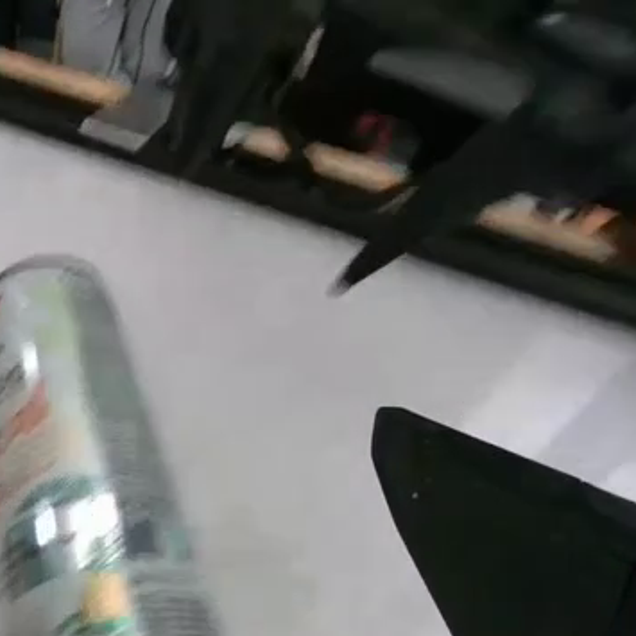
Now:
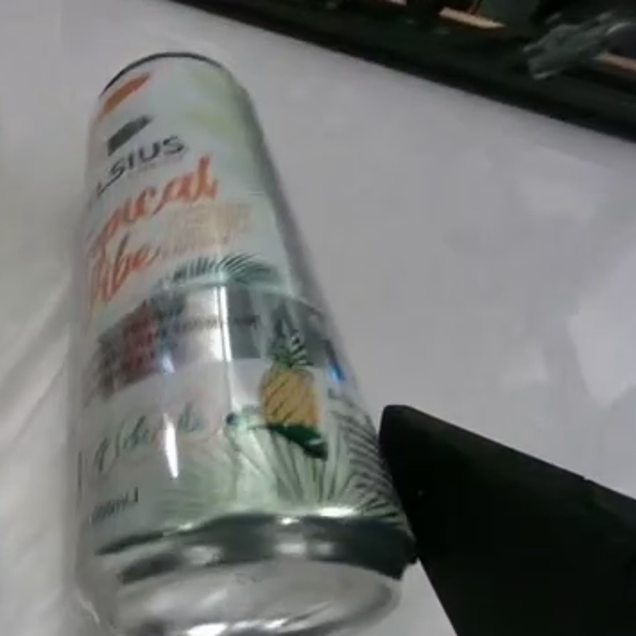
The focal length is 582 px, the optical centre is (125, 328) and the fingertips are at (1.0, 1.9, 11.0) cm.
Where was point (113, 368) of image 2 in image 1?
[12, 574]
